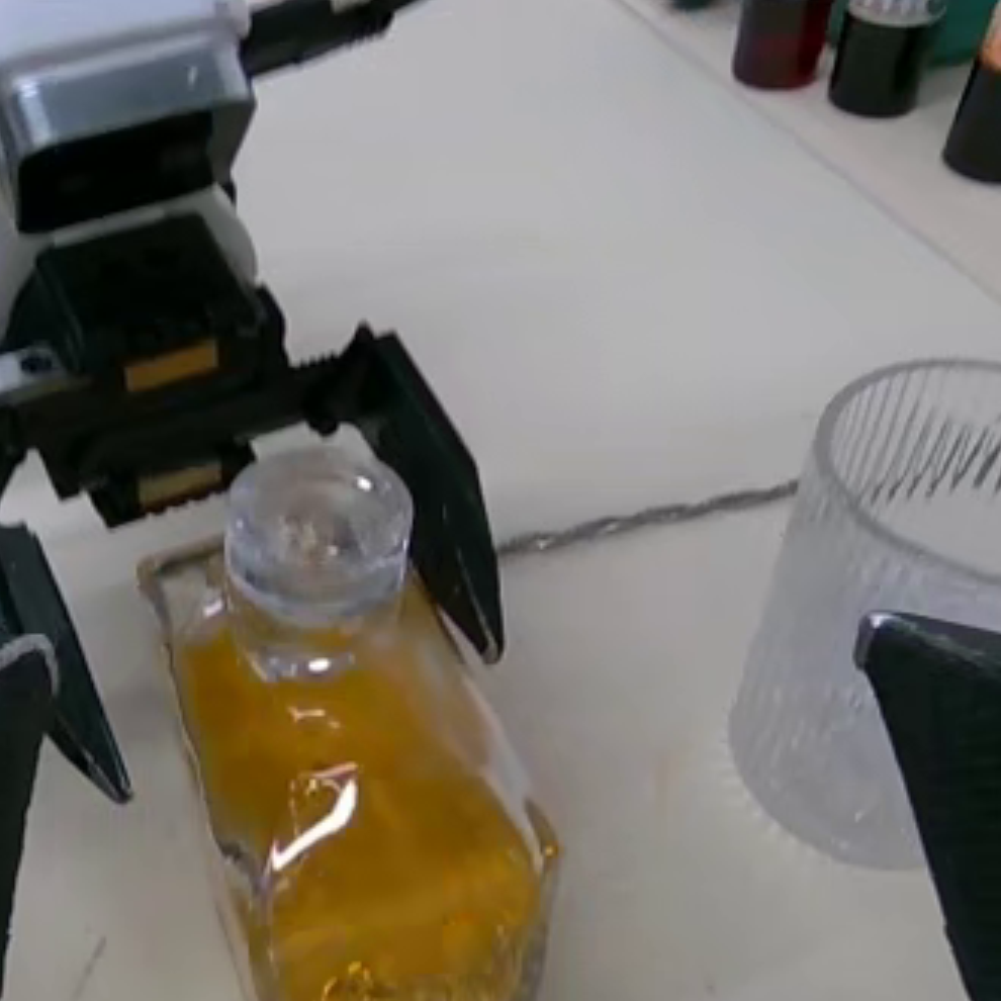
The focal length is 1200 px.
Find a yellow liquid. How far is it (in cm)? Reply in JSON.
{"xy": [377, 841], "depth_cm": 19.0}
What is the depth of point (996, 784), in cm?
8.3
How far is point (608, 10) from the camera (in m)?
0.601
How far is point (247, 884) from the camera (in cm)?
19.2
